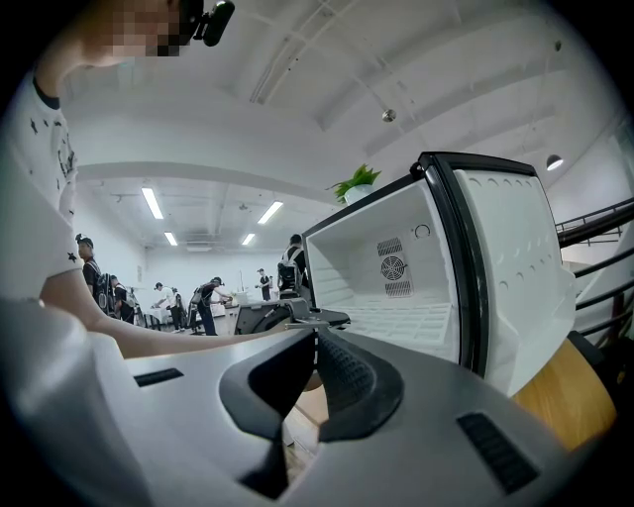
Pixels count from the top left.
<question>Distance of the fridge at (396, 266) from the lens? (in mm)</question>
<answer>The fridge at (396, 266) sits about 456 mm away.</answer>
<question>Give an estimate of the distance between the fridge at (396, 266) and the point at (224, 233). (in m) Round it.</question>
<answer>I get 5.15 m.</answer>
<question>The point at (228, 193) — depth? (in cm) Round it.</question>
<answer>Estimated at 291 cm.</answer>
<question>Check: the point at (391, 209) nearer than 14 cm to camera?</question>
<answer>No</answer>
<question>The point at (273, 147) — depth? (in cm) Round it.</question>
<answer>I'd estimate 152 cm.</answer>
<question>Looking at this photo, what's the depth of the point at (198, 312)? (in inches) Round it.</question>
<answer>Maybe 89 in.</answer>
